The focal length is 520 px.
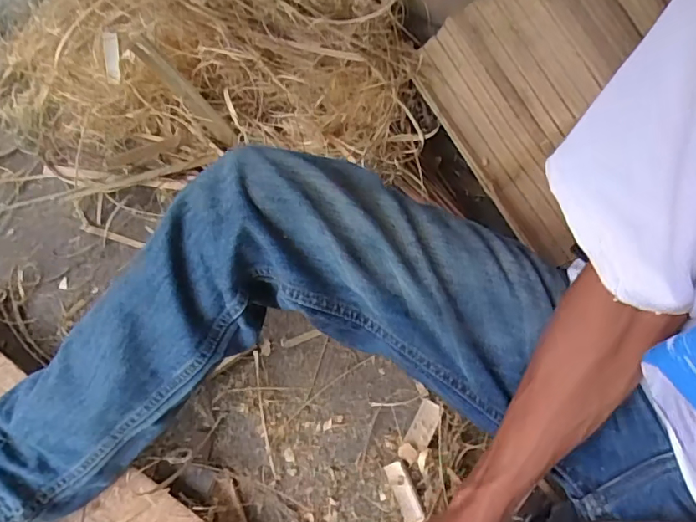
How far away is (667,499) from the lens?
0.35 meters

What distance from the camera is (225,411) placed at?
644 millimetres

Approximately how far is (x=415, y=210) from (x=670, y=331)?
0.697ft

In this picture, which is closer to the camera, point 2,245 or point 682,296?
point 682,296

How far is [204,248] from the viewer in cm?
43.9

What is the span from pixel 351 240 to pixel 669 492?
0.30m

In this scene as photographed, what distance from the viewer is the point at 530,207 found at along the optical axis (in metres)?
0.70

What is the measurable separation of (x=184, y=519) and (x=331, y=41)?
1.953 feet

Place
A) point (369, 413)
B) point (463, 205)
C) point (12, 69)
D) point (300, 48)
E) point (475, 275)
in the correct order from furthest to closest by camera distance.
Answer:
point (12, 69)
point (463, 205)
point (300, 48)
point (369, 413)
point (475, 275)

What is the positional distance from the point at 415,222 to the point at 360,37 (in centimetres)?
34.7

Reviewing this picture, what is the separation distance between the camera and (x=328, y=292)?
1.436 feet

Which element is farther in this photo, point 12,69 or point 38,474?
point 12,69

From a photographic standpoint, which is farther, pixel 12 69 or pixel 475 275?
pixel 12 69

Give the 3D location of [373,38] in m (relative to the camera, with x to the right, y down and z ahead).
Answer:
(0.034, -0.288, 0.678)

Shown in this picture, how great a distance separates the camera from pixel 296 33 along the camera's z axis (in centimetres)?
70.0

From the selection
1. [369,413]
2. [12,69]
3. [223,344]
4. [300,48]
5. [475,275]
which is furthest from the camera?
[12,69]

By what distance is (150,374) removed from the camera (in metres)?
0.48

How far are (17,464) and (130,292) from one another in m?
0.21

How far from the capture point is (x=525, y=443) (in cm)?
38.5

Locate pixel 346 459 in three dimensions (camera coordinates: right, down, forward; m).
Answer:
(-0.001, 0.237, 0.613)

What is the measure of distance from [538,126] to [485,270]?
1.059 feet

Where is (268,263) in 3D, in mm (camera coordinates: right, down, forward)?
(-67, 2, 439)

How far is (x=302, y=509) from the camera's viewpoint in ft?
1.93
